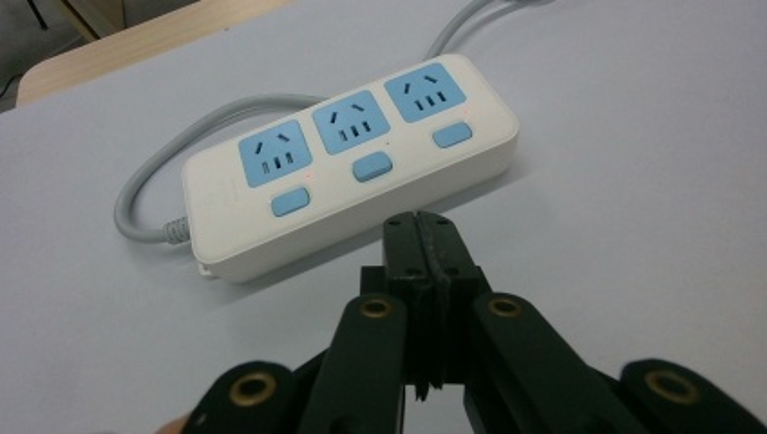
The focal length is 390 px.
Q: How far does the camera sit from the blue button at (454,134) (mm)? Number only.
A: 190
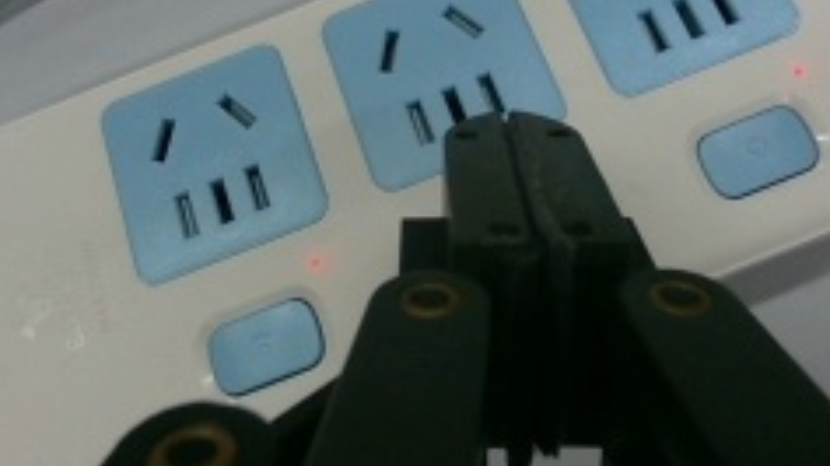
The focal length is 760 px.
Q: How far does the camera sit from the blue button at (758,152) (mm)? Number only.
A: 121
